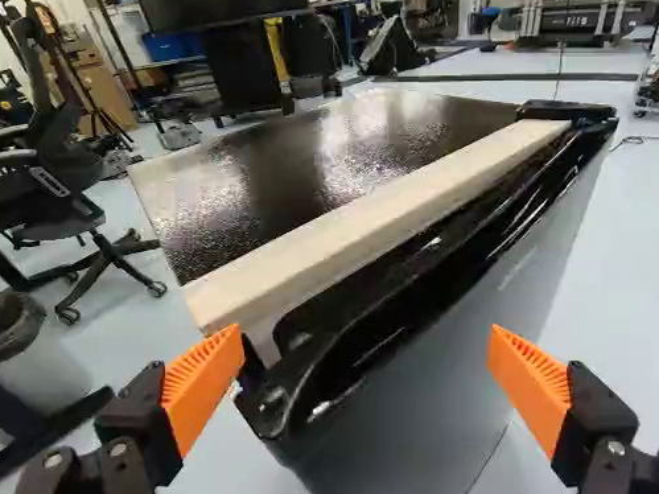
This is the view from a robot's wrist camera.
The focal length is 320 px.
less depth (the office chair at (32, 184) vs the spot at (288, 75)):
office chair at (32, 184)
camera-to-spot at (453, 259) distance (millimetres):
222
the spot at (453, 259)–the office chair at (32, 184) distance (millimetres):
1519
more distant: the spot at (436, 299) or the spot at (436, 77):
spot at (436, 77)
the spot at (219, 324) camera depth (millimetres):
195
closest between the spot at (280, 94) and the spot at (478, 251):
spot at (478, 251)
